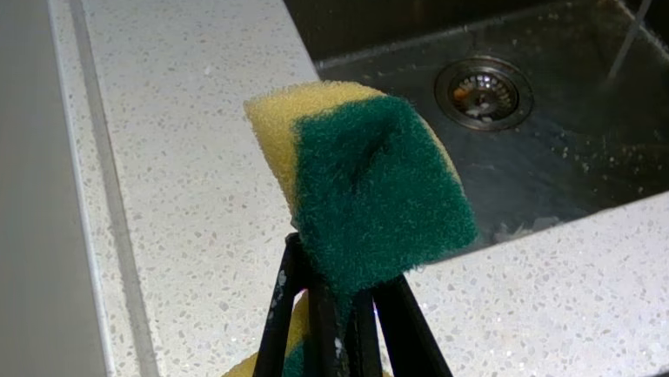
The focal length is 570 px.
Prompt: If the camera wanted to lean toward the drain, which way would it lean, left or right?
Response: right

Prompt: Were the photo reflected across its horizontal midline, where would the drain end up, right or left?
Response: right

